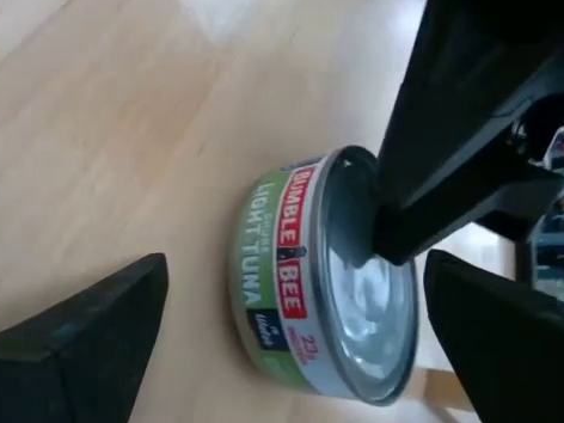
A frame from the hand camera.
farthest of pixel column 104, row 198 and pixel column 537, row 314: Pixel column 104, row 198
pixel column 102, row 127 camera distance: 3.9 inches
pixel column 403, row 31 depth estimate: 12.2 inches
distance camera to pixel column 214, row 235: 5.1 inches
shallower of pixel column 51, row 319 and pixel column 228, row 195: Pixel column 51, row 319
distance from pixel column 104, row 198 to pixel column 102, row 127: 0.8 inches
